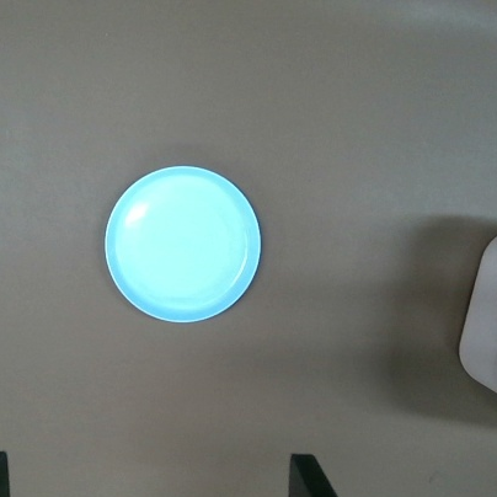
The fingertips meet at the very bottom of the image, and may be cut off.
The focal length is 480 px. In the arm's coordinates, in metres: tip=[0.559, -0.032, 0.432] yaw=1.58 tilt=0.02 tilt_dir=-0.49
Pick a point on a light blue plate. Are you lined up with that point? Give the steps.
Light blue plate: at (183, 245)
Spot straight below the gripper: (173, 316)
Offset right in the image ≈ 0.014 m
Offset up in the image ≈ 0.086 m
Image right, in the arm's axes = (cos(yaw), sin(yaw)) = (cos(1.58), sin(1.58)) = (-0.009, 1.000)
Image up, in the arm's axes = (-sin(yaw), cos(yaw)) = (-1.000, -0.009)
Move = offset right × image right + offset up × image up = 0.014 × (-0.009, 1.000) + 0.086 × (-1.000, -0.009) = (-0.086, 0.013) m
Goal = tip + move = (0.559, -0.032) + (-0.086, 0.013) = (0.473, -0.019) m
Length of the move = √((-0.086)² + 0.013²) = 0.087 m
Lined up (within 0.02 m)? 0.087 ≥ 0.02, so no
